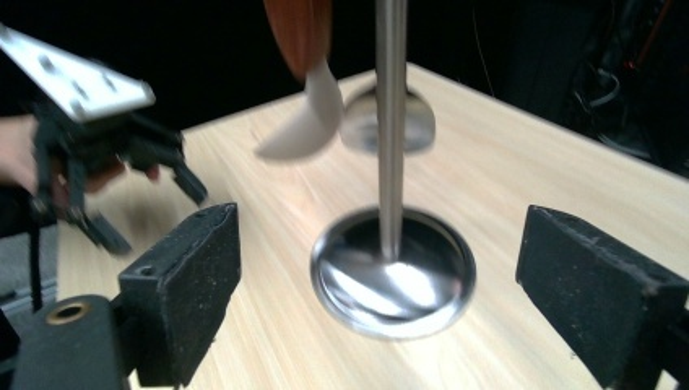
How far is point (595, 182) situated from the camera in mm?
388

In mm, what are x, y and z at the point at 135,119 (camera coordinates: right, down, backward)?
(-190, -69, -320)

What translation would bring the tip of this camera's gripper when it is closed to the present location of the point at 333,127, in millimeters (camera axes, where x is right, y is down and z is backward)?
(-16, -55, -145)

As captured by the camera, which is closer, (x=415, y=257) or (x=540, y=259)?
(x=540, y=259)

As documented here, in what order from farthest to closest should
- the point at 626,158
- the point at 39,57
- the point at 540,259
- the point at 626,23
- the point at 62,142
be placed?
1. the point at 626,23
2. the point at 626,158
3. the point at 62,142
4. the point at 39,57
5. the point at 540,259

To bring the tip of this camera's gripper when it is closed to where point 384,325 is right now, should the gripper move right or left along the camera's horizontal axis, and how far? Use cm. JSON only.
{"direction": "right", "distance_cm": 2.3}

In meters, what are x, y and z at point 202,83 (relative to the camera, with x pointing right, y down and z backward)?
(-0.447, -0.351, -1.110)

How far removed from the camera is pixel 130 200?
42.2cm

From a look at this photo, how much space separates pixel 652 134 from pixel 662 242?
1.42 meters

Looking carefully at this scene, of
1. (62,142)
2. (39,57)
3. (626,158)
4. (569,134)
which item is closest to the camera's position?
(39,57)

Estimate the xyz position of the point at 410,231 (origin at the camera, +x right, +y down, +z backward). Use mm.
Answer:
(63, 35, -338)

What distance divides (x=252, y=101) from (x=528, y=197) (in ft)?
3.44

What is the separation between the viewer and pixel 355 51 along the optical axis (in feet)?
4.39

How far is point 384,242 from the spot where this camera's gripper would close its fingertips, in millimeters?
197

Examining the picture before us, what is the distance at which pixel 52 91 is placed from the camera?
240 mm

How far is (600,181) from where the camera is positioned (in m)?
0.39

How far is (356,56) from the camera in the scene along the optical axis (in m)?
1.36

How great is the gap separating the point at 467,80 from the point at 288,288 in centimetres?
145.7

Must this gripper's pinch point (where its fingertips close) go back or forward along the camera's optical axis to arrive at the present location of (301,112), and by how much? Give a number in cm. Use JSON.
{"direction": "forward", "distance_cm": 12.6}

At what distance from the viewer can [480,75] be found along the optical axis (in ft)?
4.81

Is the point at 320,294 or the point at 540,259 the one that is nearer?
the point at 540,259

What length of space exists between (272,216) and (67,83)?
0.676 ft

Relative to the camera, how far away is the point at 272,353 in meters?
0.27

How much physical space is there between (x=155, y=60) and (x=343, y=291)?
1009 millimetres

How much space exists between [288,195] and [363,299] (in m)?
0.16

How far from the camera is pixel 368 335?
0.27 metres
